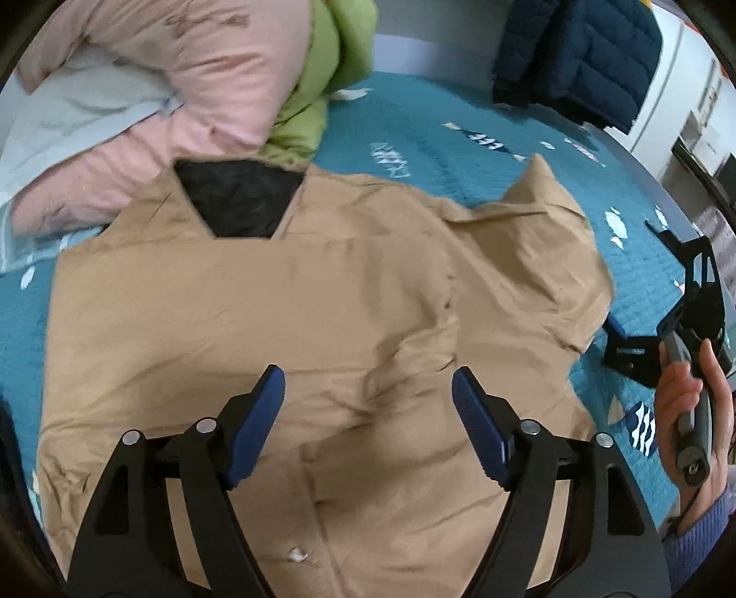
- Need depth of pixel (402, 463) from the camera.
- 129mm
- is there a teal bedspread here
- Yes
